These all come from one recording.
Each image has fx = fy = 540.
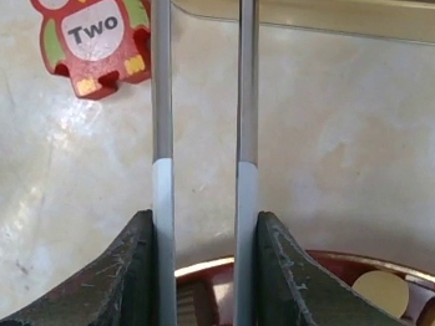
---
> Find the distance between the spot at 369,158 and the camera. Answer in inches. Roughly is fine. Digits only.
9
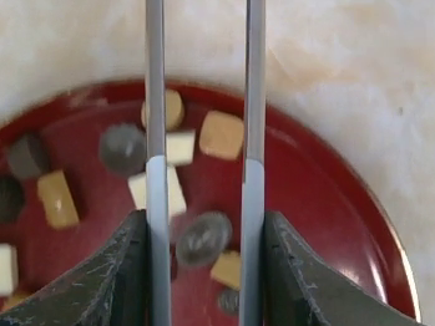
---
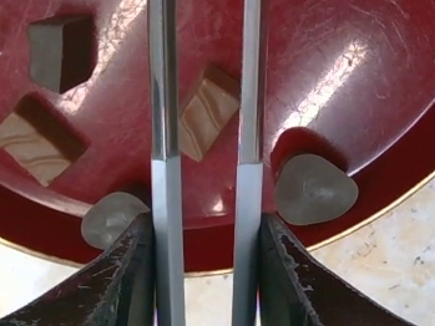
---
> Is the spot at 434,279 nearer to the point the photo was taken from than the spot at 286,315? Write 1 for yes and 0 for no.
0
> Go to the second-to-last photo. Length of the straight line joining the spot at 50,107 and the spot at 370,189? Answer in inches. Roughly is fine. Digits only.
7
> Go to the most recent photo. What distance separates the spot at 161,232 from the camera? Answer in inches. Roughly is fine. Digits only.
5
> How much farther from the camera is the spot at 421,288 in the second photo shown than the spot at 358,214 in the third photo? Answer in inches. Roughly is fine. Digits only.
4
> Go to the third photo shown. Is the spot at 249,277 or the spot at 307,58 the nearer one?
spot at 249,277
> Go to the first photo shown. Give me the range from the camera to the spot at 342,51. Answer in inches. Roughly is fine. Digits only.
9
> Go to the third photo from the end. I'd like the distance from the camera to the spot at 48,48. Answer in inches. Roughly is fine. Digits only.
10
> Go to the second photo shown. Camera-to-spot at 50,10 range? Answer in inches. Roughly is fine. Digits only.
13
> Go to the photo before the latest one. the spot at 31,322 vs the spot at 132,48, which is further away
spot at 132,48
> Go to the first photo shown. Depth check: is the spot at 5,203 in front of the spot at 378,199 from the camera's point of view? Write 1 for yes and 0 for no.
0
